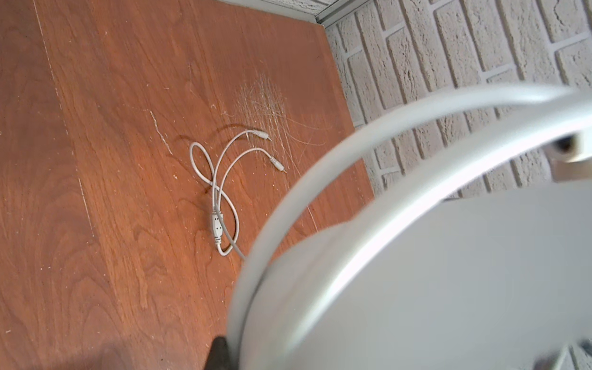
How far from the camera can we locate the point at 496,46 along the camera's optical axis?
0.630m

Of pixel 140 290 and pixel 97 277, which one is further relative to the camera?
pixel 140 290

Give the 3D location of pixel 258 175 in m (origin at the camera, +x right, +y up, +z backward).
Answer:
(-0.059, 0.013, -0.469)

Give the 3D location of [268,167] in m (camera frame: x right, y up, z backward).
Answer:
(-0.046, 0.025, -0.490)

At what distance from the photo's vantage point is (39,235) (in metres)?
0.238

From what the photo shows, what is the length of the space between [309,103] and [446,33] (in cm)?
29.4

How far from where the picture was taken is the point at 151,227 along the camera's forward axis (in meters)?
0.320

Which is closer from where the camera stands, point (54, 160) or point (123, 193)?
point (54, 160)

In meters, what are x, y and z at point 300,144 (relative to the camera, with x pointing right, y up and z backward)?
(0.002, 0.066, -0.568)

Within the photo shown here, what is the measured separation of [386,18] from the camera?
0.715 m

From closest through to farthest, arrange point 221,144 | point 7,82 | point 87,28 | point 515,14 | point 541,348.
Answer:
point 541,348 < point 7,82 < point 87,28 < point 221,144 < point 515,14

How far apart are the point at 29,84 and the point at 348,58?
0.668 metres

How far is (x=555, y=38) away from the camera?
23.25 inches

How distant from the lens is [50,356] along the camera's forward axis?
233 mm

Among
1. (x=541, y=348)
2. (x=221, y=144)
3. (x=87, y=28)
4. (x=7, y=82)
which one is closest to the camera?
(x=541, y=348)

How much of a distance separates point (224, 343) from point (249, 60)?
18.78 inches

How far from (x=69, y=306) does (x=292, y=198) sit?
0.270 m

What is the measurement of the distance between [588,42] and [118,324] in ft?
2.462

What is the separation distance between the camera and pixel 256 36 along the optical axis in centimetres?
52.9

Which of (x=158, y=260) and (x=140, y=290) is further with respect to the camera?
(x=158, y=260)

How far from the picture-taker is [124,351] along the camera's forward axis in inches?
11.06

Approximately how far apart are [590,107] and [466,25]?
0.696 meters

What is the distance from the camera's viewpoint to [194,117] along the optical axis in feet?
1.286
